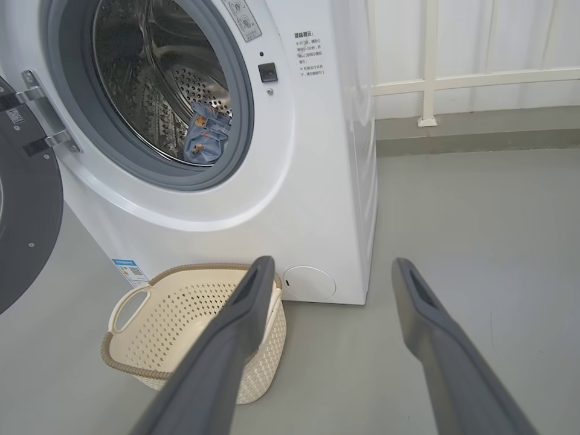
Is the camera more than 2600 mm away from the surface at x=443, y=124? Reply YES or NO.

NO

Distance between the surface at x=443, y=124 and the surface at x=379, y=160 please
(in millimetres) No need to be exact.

Somewhere around 289 mm.

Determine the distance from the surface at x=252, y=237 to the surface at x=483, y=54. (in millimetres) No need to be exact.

I'd say 1060 mm.

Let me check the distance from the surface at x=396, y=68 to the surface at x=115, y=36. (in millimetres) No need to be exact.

Around 887 mm.

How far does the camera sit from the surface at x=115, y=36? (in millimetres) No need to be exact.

Its depth is about 597 mm.

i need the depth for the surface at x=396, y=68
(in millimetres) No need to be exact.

Maybe 1056 mm.

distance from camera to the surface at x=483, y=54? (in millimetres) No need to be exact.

965 mm or so.

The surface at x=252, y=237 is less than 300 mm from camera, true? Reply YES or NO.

NO

